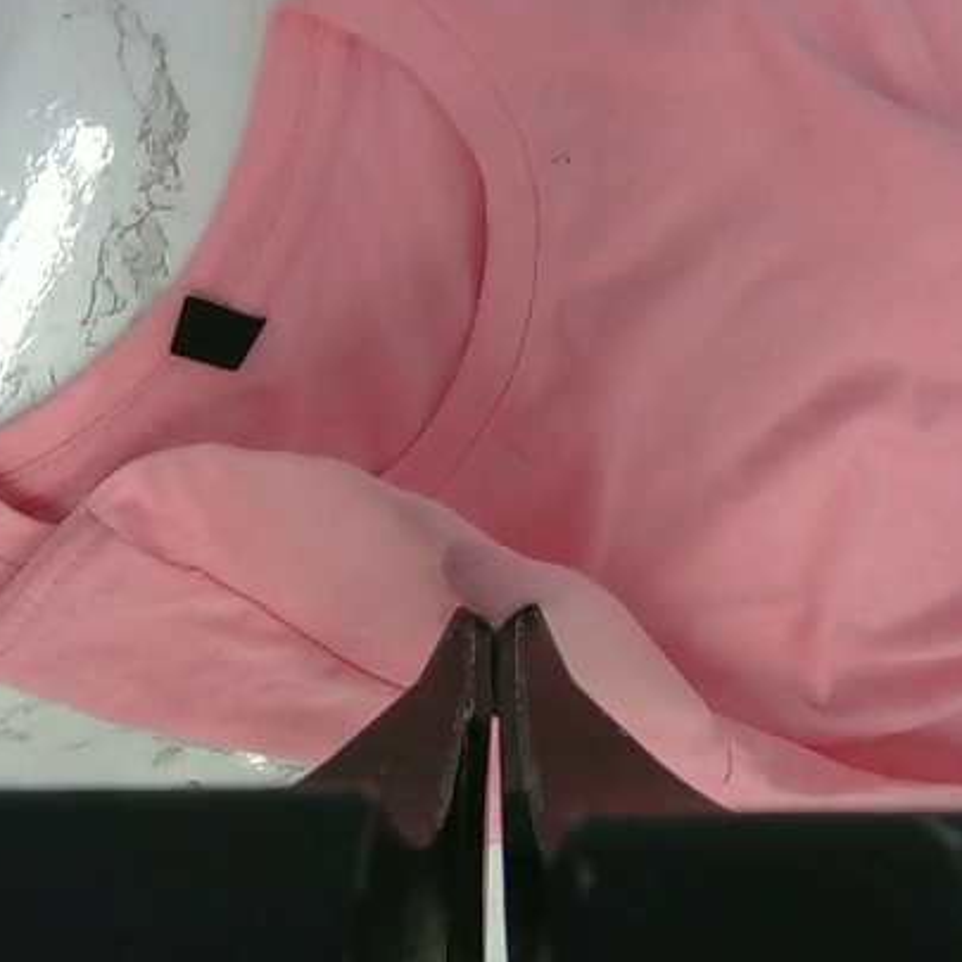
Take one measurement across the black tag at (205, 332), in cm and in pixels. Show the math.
Real span: about 1.9 cm
Endpoints: (177, 323), (251, 347)
Span in pixels = sqrt((251 - 177)^2 + (347 - 323)^2) = 78 px
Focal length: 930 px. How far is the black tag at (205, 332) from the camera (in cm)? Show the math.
Depth = focal length * real span / span in pixels = 930 * 1.9 / 78 = 22.7 cm
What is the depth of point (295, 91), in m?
0.229
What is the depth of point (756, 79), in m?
0.253
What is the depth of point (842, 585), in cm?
32.6
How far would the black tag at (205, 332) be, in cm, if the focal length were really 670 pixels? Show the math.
Depth = focal length * real span / span in pixels = 670 * 1.9 / 78 = 16.3 cm
